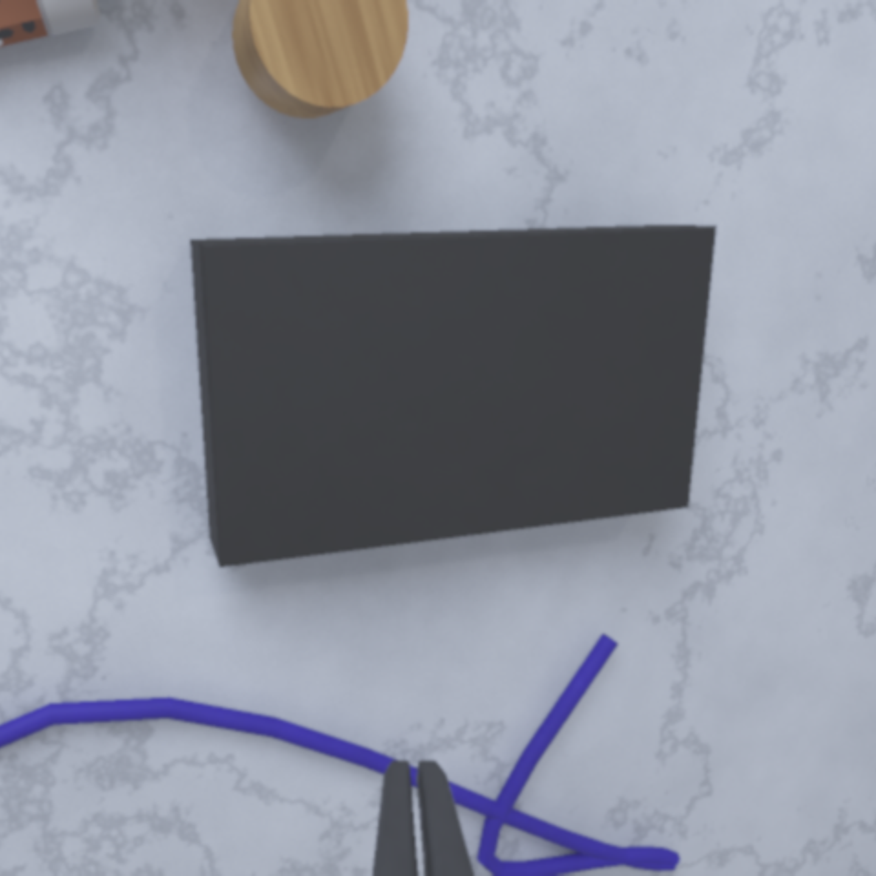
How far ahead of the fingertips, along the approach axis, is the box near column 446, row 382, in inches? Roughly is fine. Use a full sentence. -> The gripper's remaining advance to be level with the box near column 446, row 382 is 4 inches.
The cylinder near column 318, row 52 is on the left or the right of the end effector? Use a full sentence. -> To line up with the cylinder near column 318, row 52, the gripper must shift left.
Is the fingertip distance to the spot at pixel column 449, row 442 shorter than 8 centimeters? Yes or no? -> No.
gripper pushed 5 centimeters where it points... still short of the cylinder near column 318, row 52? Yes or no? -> Yes.
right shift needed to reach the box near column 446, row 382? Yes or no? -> Yes.
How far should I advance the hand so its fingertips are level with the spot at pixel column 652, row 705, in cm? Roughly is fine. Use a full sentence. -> Looking down the gripper's axis, the fingertips are behind the spot at pixel column 652, row 705 by 10 centimeters.
